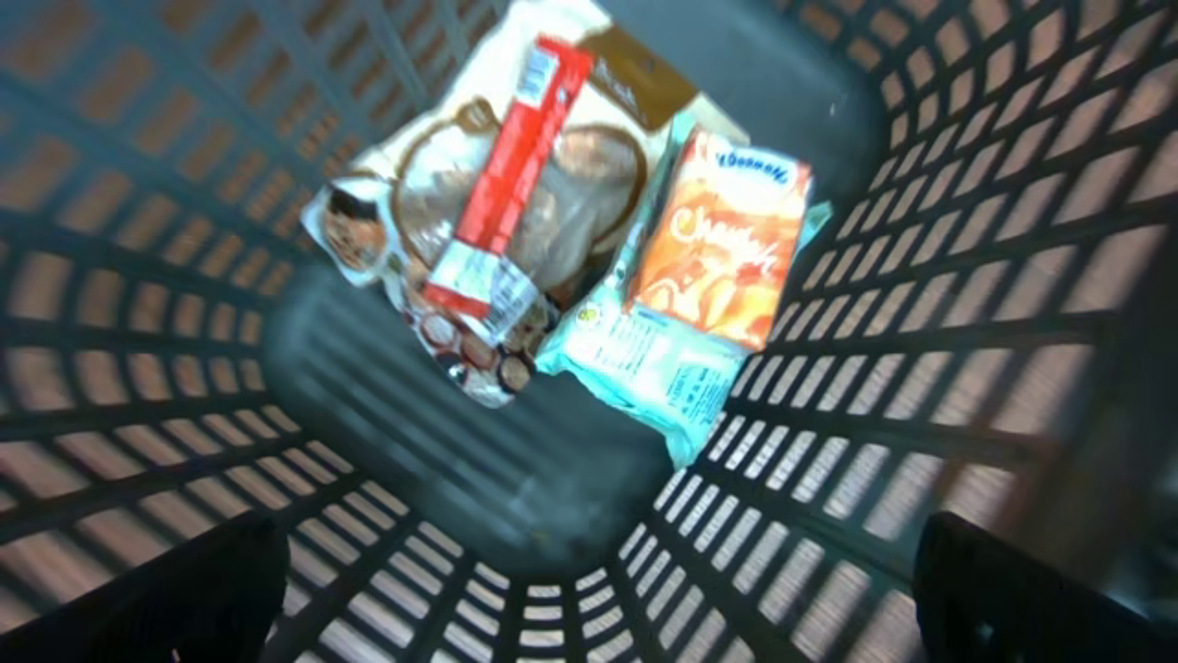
Going straight from the white barcode label at pixel (542,65) to the orange packet at pixel (713,269) covers 17.1 cm.
To fit around the orange packet, the fingers should spread 5.0 cm.
In the real world, the longest dimension of the orange packet is about 7.3 cm.
